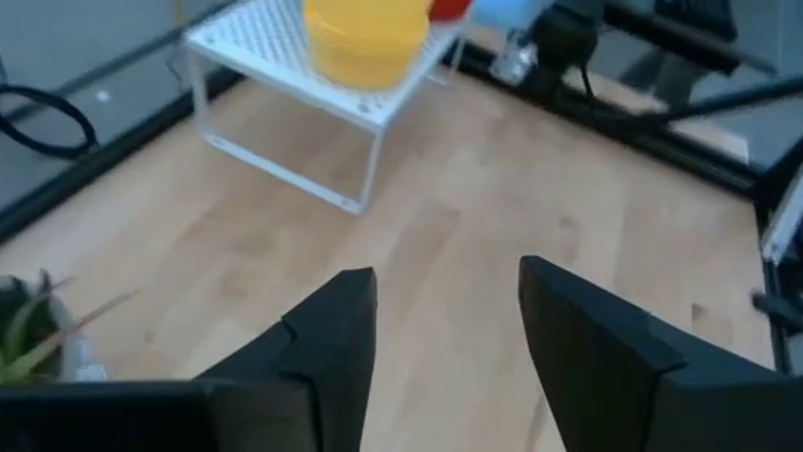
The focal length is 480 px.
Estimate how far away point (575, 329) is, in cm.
7.8
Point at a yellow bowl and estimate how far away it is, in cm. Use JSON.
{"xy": [363, 25], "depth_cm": 41.1}
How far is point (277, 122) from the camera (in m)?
0.610
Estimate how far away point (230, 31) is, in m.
0.481
